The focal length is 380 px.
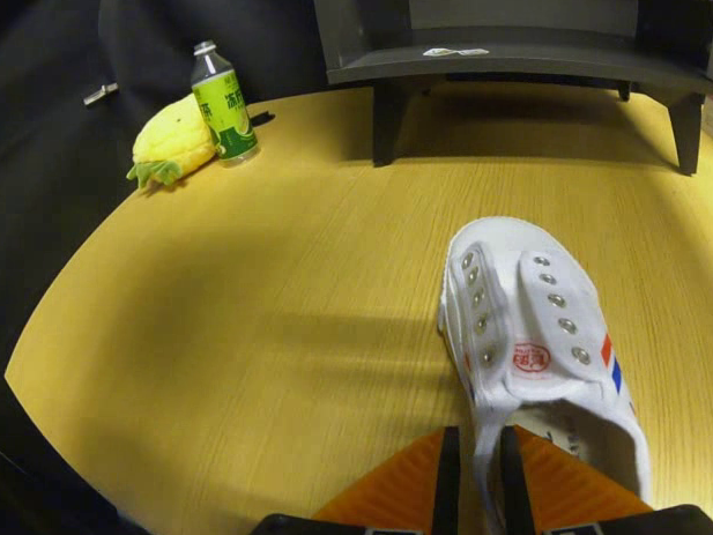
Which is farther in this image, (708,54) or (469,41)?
(469,41)

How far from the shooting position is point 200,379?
9.99 inches

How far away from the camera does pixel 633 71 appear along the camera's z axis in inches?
8.10

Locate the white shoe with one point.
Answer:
(532, 335)

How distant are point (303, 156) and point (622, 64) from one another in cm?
37.5

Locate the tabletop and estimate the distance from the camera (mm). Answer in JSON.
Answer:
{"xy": [249, 306], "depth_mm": 292}

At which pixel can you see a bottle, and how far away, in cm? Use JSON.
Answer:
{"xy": [223, 102], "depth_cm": 43.2}

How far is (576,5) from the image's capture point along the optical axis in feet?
1.173

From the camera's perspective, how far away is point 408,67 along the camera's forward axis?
27.5 centimetres

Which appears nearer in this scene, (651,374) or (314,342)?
(651,374)

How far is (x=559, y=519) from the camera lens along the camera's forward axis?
6.6 centimetres

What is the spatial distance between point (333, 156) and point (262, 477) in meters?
0.386

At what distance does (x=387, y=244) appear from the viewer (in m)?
0.301

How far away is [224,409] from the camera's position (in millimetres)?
230

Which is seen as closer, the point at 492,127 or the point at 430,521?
the point at 430,521

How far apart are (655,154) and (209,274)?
492mm

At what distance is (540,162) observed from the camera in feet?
1.110

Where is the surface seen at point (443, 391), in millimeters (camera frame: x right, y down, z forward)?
(46, 80, 199)

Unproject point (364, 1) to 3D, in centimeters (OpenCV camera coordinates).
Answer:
(-2.3, -32.2, 31.2)

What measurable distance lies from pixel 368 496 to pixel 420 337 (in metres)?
0.144
